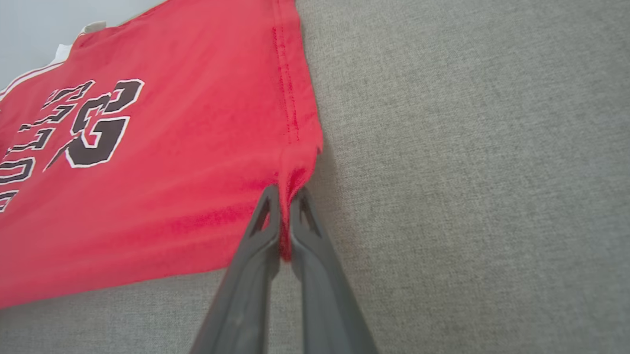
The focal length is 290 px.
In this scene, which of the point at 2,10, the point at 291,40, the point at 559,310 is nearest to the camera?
the point at 559,310

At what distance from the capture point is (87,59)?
0.27 metres

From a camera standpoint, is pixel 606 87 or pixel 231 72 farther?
pixel 231 72

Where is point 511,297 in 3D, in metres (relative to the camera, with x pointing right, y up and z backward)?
(0.071, -0.043, -0.110)

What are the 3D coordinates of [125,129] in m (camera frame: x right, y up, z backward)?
(-0.132, 0.033, -0.192)

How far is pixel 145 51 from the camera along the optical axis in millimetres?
237

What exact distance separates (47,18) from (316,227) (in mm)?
707

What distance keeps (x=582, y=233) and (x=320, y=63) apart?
14.4cm

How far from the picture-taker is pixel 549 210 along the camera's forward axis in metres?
0.11

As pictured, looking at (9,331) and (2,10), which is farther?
(2,10)

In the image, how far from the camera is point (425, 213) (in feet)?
0.42

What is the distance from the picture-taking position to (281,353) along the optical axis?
125mm

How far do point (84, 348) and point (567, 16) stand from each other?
311 millimetres

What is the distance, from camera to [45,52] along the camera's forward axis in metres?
0.54

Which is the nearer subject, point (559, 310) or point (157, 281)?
point (559, 310)

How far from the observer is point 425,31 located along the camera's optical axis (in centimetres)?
16.1

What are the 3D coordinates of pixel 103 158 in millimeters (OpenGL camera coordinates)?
(-142, 12, -184)

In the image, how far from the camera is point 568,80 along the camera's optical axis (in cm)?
12.9

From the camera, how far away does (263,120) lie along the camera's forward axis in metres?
0.16

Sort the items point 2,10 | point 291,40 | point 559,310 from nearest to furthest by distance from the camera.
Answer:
point 559,310 < point 291,40 < point 2,10

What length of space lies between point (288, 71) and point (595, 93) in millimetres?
145

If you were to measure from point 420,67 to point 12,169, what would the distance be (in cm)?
31.9
